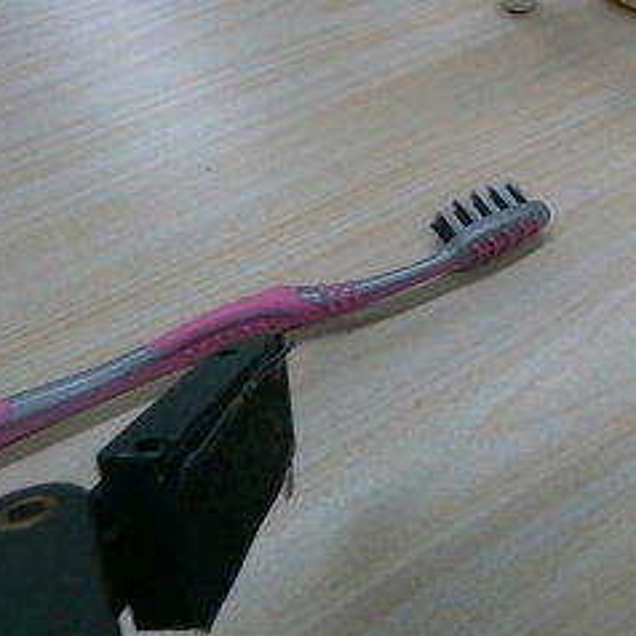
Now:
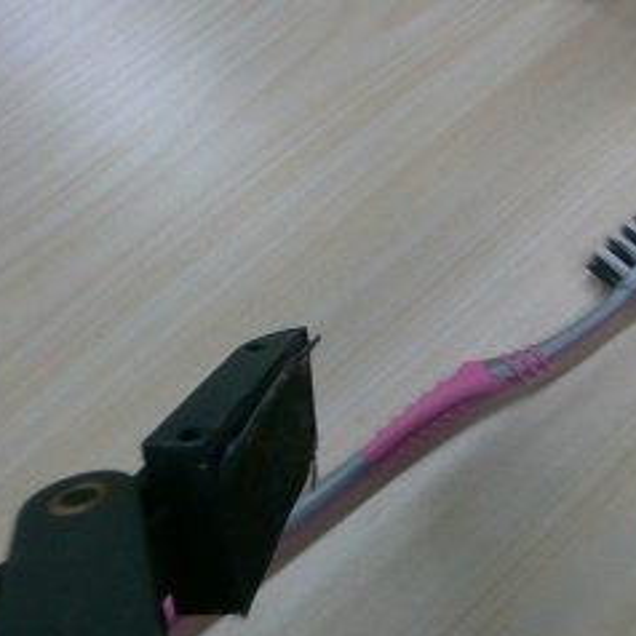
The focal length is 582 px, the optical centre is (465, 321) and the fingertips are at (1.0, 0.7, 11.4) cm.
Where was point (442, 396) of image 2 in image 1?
[242, 309]
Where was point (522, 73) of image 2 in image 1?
[435, 65]
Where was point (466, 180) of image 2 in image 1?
[350, 140]
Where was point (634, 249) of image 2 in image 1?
[474, 212]
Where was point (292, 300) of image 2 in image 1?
[152, 212]
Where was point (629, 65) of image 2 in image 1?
[533, 75]
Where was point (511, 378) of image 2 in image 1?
[320, 305]
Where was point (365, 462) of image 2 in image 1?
[149, 355]
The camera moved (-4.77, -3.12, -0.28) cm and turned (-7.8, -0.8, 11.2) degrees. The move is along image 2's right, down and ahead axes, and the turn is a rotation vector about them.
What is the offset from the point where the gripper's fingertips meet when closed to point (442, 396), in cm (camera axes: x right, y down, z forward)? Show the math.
Same point in image 1: (242, 309)
Lens distortion: small
With the camera's turn undone = (242, 309) rotated by (7.8, 0.8, -11.2) degrees = (244, 273)
Parallax in x = 244 - 442 = -198 px
Pixels from centre = 244 - 465 = -221 px
Depth = (focal length * move right - pixels from centre * move ahead) / parallax = (582 * (-4.77) - (-221) * (-0.28)) / (-198) = (-2776.14 - 61.88) / (-198) = -2838.02 / (-198) = 14.3 cm
Right of the camera = (x - centre x) * depth / focal length = (442 - 465) * 14.3 / 582 = -0.6 cm
Down from the camera = (y - centre y) * depth / focal length = (396 - 321) * 14.3 / 582 = 1.8 cm
Offset = (right, down, depth) - fingertips = (-0.6, 1.8, 14.3) - (1.0, 0.7, 11.4) = (-1.6, 1.1, 2.9) cm
Between the fingers? no
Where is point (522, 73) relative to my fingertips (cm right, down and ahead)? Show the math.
Same point in image 1: (435, 65)
Lens distortion: small
With the camera's turn undone = (435, 65) rotated by (7.8, 0.8, -11.2) degrees = (380, -24)
Parallax in x = 380 - 522 = -142 px
Pixels from centre = 380 - 465 = -85 px
Depth = (focal length * move right - pixels from centre * move ahead) / parallax = (582 * (-4.77) - (-85) * (-0.28)) / (-142) = (-2776.14 - 23.8) / (-142) = -2799.94 / (-142) = 19.7 cm
Right of the camera = (x - centre x) * depth / focal length = (522 - 465) * 19.7 / 582 = 1.9 cm
Down from the camera = (y - centre y) * depth / focal length = (73 - 321) * 19.7 / 582 = -8.4 cm
Offset = (right, down, depth) - fingertips = (1.9, -8.4, 19.7) - (1.0, 0.7, 11.4) = (0.9, -9.1, 8.3) cm
Between the fingers? no
